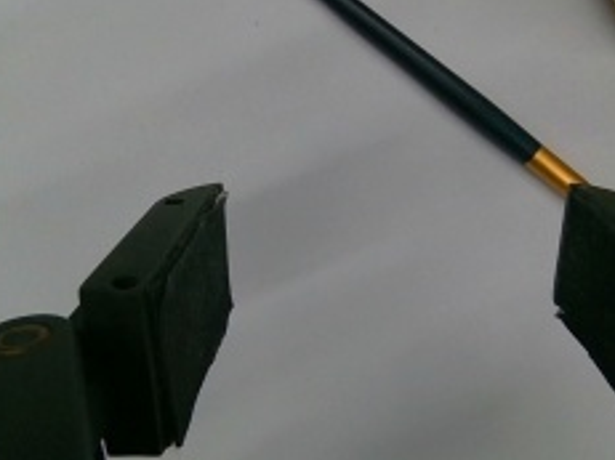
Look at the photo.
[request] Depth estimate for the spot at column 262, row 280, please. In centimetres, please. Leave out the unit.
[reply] 16.4
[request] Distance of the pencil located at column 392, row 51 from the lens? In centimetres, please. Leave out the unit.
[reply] 16.3
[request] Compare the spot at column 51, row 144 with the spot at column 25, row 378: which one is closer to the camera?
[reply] spot at column 25, row 378
